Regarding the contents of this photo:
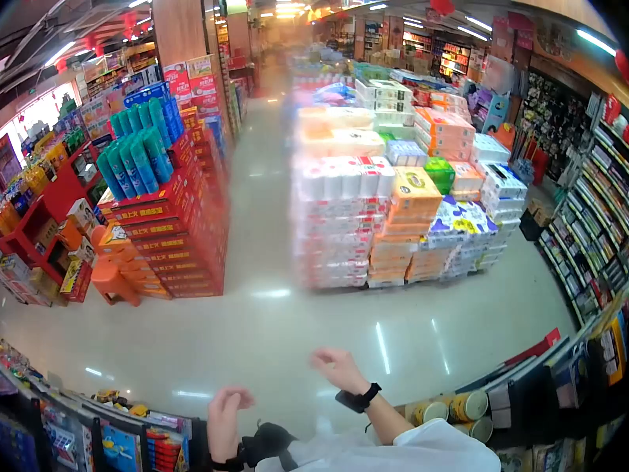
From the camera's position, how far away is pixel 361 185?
3.573 ft

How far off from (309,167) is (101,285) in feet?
6.185

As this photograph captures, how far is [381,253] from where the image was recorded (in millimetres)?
1399

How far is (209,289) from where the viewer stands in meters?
1.612

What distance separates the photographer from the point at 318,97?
1962 mm

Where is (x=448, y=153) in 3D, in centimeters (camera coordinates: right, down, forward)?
(94.0, -57.1, 142.7)

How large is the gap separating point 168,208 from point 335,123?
963mm

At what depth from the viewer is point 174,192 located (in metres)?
1.052

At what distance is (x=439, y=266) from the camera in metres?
1.554

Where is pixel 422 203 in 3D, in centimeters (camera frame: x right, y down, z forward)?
(54.0, -16.4, 111.8)

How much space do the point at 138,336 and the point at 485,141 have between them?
305.6 cm

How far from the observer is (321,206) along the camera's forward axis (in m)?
1.125

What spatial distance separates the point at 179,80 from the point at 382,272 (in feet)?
8.214

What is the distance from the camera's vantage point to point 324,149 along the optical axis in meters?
1.111

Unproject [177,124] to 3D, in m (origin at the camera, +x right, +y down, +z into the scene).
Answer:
(-0.752, -0.625, 1.078)

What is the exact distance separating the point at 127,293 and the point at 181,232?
103.1 cm

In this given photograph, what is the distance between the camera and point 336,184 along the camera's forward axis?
1.065 m

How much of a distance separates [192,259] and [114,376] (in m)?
1.147
